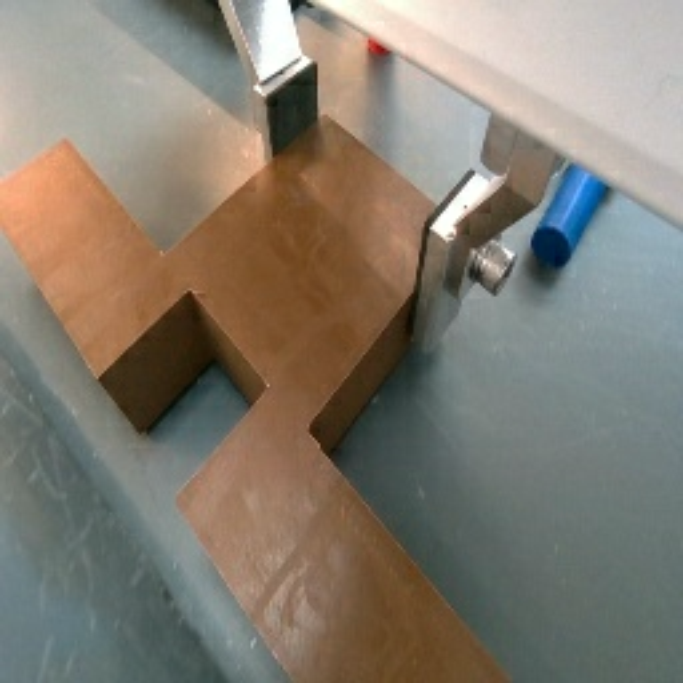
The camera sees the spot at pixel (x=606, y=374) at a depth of 14.7 cm.
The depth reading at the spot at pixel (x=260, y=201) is 14.2 cm.
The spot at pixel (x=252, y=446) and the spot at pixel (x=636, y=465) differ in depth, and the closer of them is the spot at pixel (x=252, y=446).
